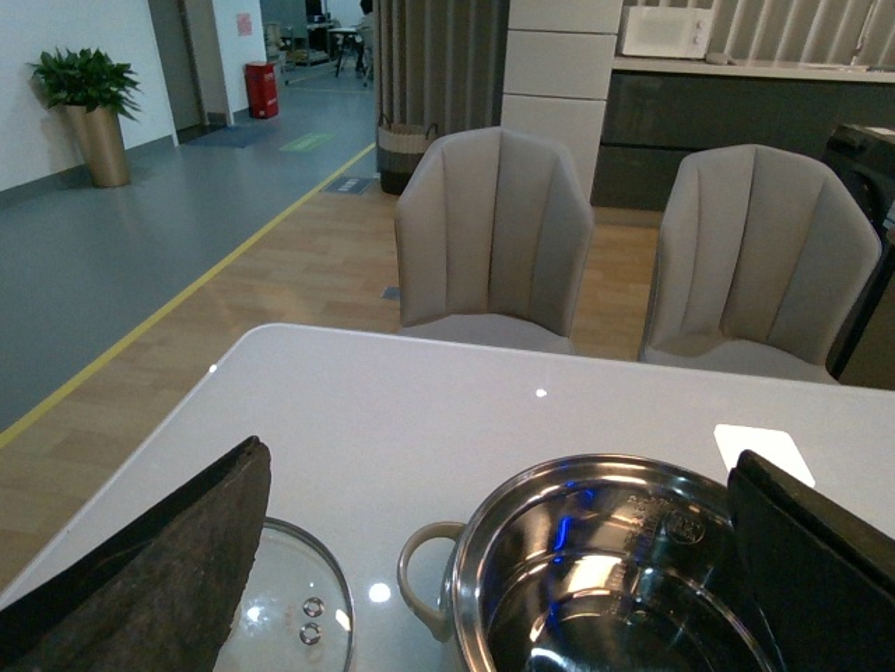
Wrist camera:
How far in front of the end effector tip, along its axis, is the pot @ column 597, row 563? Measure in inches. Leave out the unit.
8.1
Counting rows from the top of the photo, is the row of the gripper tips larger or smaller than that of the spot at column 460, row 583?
smaller
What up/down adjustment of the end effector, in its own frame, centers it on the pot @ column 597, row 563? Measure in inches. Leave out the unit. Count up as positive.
-11.2
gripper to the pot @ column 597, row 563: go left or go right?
right
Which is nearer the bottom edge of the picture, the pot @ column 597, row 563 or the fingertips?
the pot @ column 597, row 563
